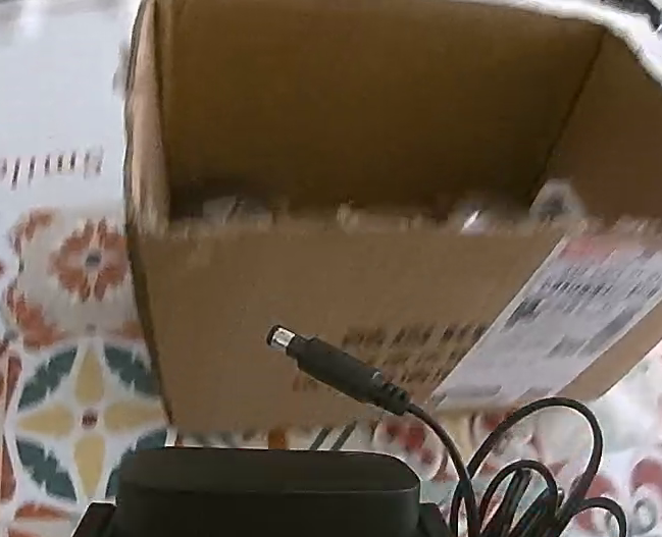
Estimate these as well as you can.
**Note to self: check how much farther point column 549, row 259 is from the camera than point column 233, row 476. Use centimeters. Round it. Leave out the unit.**
10

**The cardboard box at column 412, row 237 further away than point column 596, row 414?**
no

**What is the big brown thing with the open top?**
A cardboard box

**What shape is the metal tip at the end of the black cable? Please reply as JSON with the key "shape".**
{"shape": "cylindrical"}

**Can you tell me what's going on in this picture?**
A black cable with a metal-tipped connector sits in front of an open brown container with a printed white label, on a surface covered in colorful floral patterns.

**How far away from the viewer does the barrel plug at column 333, row 365 sit? Use centimeters. Round it. Leave out the unit.**
13

